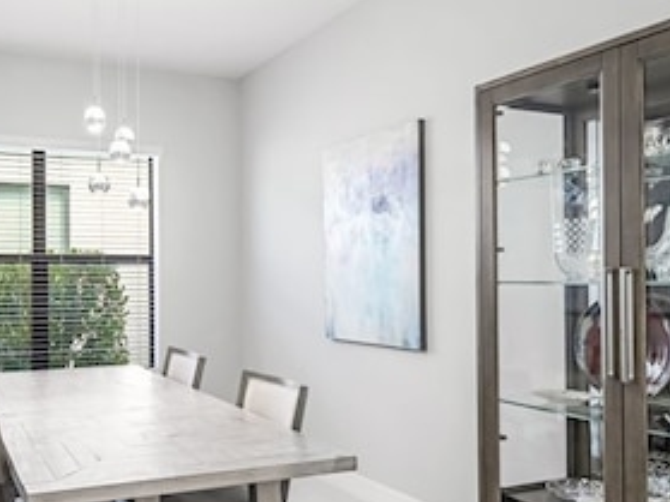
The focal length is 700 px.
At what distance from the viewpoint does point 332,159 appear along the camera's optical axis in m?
4.45

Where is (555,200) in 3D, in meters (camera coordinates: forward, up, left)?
(2.55, 0.16, -0.71)

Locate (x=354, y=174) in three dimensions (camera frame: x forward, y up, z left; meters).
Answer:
(4.24, 0.44, -0.08)

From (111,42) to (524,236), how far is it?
325cm

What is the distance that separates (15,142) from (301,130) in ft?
6.64

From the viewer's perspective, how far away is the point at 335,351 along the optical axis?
4459mm

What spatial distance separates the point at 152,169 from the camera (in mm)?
5377

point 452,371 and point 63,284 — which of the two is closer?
point 452,371

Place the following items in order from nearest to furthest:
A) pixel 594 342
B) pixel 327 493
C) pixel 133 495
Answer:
pixel 133 495 → pixel 594 342 → pixel 327 493

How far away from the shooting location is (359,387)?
4213 mm

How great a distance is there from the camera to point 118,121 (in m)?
5.17

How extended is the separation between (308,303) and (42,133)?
2.27m

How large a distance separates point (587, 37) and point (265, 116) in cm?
280

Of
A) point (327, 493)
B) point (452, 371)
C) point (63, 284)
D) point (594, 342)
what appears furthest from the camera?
point (63, 284)

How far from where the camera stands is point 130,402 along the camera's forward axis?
9.67 feet

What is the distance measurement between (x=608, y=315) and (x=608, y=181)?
392mm

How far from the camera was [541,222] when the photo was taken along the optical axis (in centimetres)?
258

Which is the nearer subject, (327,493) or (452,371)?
(452,371)

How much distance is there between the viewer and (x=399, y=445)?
3861mm

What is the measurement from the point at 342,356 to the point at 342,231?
0.76m

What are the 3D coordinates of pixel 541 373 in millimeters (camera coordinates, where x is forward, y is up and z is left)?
(2545, -419, -671)

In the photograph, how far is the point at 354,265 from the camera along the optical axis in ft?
13.8
